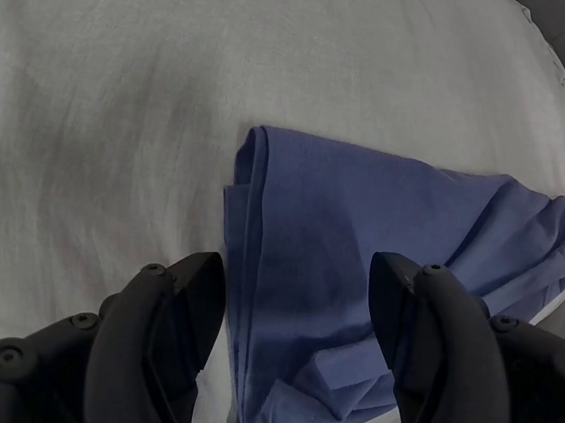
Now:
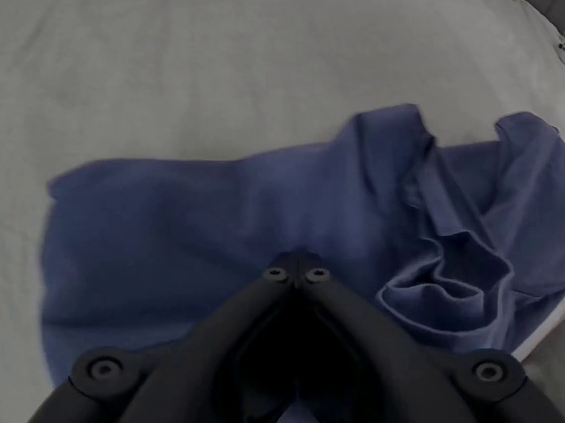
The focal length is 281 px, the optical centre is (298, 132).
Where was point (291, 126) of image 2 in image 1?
[498, 161]
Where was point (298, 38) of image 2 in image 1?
[490, 91]
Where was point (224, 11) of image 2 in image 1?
[454, 43]
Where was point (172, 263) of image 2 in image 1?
[483, 237]
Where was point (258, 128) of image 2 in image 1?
[490, 158]
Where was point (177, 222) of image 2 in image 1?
[486, 213]
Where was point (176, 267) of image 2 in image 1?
[484, 239]
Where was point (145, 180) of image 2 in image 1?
[478, 184]
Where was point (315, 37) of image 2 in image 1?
[495, 93]
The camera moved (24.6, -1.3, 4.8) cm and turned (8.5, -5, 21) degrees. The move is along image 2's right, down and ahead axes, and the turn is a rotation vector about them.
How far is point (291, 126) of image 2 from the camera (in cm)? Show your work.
Match in image 1: (498, 161)
Lens distortion: too large to triangulate
Depth by eye ≈ 18.6 cm
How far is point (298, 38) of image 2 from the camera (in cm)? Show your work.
Match in image 1: (490, 91)
Lens distortion: too large to triangulate
Depth by eye ≈ 24.9 cm
